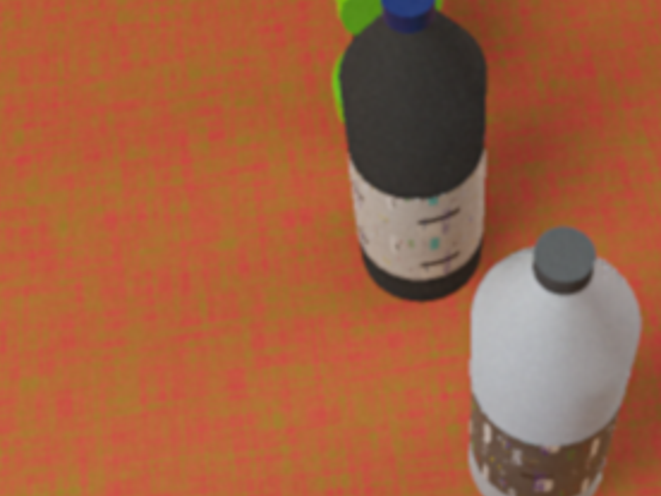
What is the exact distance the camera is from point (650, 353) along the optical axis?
3.330ft

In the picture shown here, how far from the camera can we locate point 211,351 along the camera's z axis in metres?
1.040

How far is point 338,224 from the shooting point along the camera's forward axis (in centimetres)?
107.8

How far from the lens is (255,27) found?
1.163 m

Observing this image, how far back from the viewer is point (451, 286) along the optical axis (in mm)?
1032

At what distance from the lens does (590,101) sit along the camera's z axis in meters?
1.108

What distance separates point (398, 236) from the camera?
0.955m
